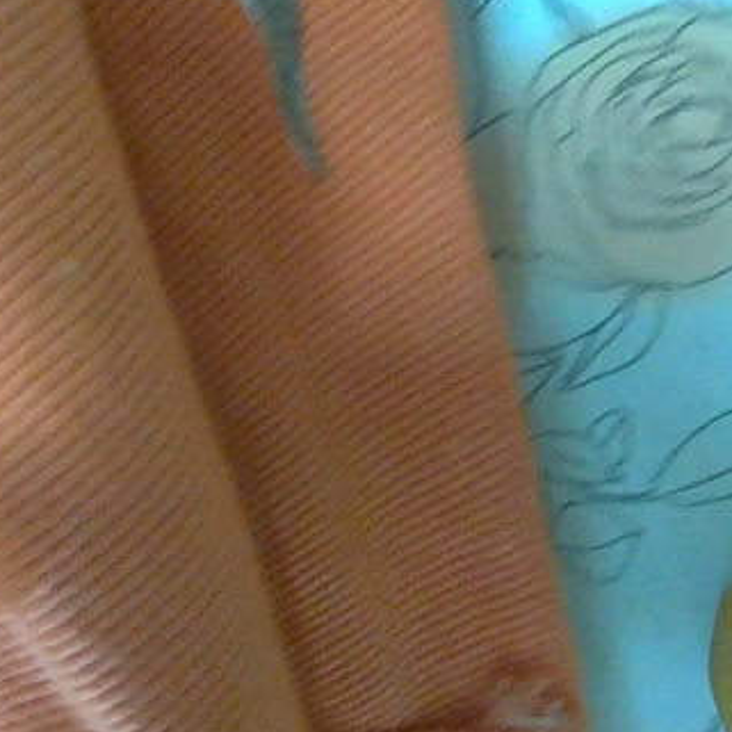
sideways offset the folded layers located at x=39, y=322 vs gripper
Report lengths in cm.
left 2.4 cm
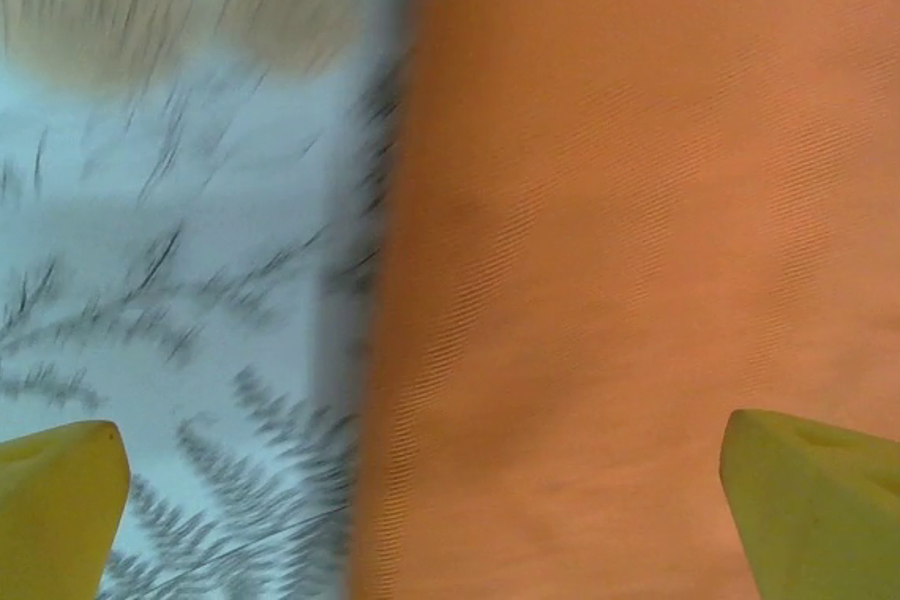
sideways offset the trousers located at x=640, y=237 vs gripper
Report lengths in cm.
right 5.7 cm
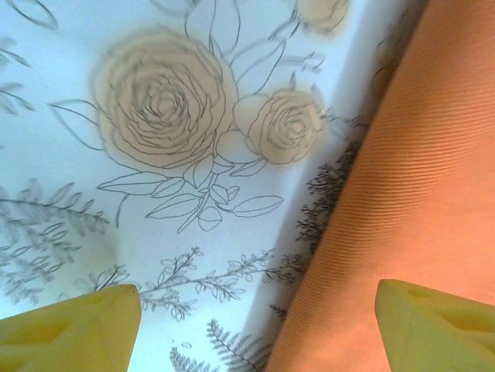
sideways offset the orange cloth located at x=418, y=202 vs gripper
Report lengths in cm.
right 5.6 cm
